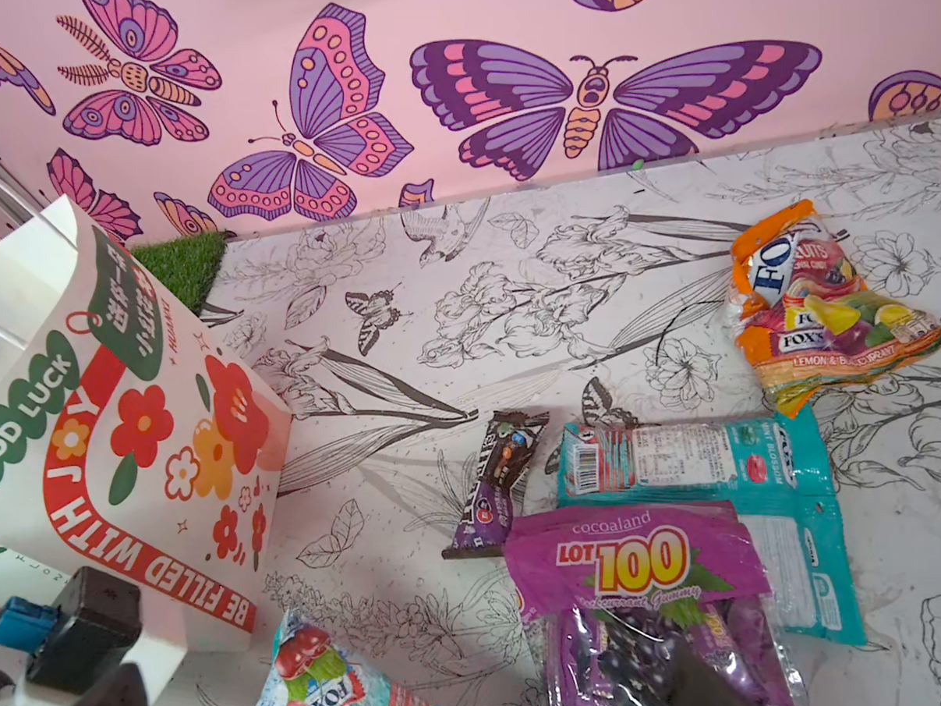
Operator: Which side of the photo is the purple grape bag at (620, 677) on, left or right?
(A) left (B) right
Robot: (B) right
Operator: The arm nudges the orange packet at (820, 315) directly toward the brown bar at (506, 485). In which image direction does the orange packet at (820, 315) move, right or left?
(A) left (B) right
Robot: (A) left
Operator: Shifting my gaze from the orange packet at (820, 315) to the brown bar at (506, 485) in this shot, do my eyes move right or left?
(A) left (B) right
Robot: (A) left
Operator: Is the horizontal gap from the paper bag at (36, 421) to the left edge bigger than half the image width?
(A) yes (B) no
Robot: (B) no
